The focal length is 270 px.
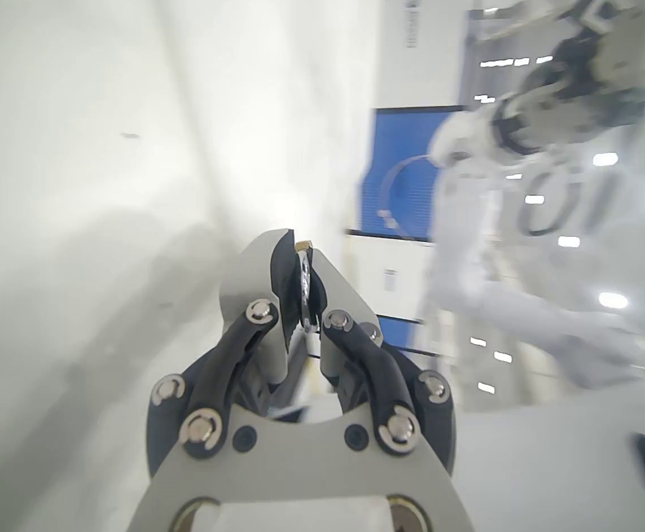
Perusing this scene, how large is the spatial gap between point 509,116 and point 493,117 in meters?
0.024

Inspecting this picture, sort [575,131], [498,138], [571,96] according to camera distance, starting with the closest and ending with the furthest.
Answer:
1. [571,96]
2. [575,131]
3. [498,138]

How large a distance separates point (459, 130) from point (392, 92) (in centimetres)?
281.9

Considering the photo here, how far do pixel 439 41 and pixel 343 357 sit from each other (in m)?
3.127

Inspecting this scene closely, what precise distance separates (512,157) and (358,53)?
0.844ft

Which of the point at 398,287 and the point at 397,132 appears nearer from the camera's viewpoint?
the point at 397,132

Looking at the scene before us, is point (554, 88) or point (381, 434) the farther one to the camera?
point (554, 88)

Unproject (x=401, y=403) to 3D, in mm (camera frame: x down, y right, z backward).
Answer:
(33, 19, -65)

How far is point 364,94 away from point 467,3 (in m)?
2.666

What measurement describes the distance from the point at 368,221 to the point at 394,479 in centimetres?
363.3

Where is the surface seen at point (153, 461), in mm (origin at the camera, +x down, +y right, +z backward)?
(44, -38, -58)

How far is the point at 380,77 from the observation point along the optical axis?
8.442ft

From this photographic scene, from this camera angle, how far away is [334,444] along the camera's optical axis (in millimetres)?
60

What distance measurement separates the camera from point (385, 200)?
10.920ft

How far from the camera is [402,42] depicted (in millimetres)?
2342

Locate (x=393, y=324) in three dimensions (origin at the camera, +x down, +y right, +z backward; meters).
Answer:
(0.954, 1.158, -4.487)

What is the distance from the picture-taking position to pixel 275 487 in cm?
5.4

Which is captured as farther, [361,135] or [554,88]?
[361,135]

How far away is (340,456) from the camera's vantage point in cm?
5.8

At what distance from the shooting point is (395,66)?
8.107ft

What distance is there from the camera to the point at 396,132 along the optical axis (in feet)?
9.257

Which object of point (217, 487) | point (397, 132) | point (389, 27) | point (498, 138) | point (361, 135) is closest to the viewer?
point (217, 487)

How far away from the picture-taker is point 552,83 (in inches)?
8.06
